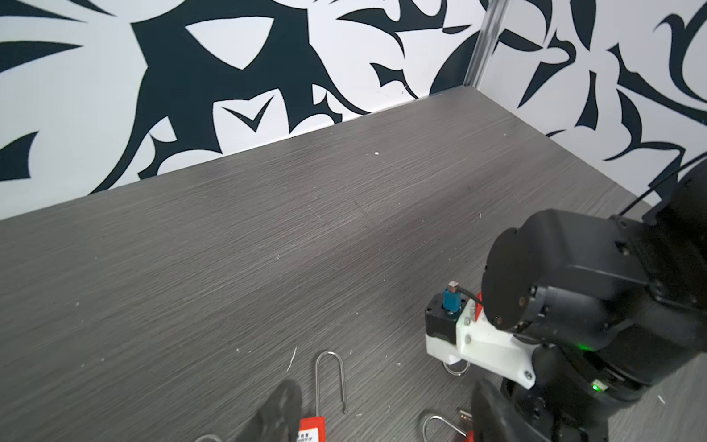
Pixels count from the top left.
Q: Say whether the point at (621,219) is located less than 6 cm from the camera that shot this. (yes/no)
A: No
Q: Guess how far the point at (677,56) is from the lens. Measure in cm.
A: About 47.7 cm
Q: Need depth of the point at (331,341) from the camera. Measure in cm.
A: About 33.5 cm
